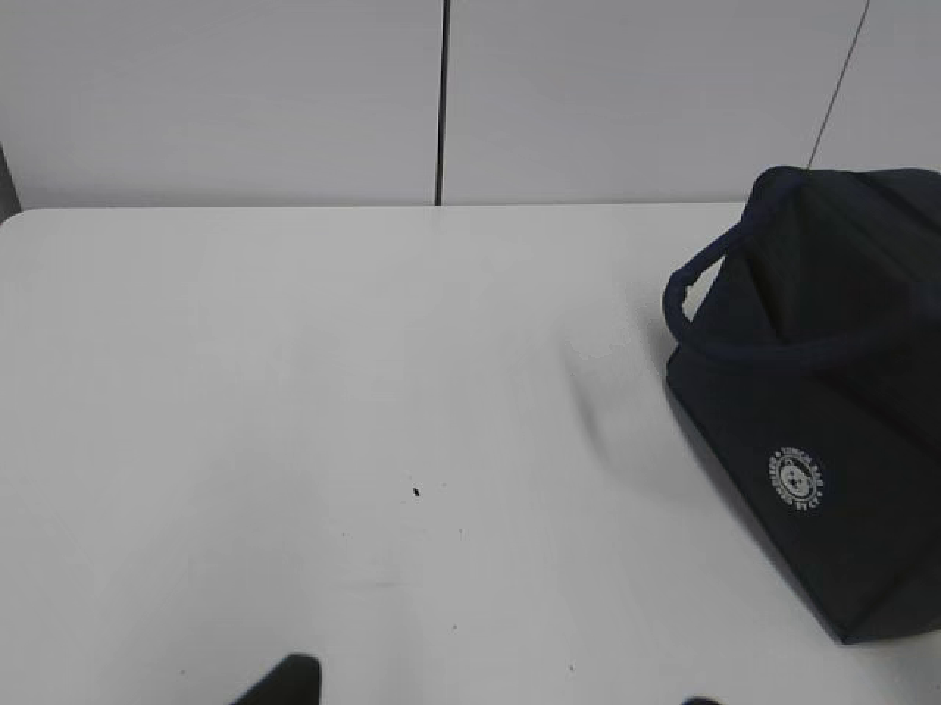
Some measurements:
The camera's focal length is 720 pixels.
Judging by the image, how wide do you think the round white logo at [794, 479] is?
Maybe 34 millimetres.
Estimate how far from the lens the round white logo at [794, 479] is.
376 millimetres, roughly.
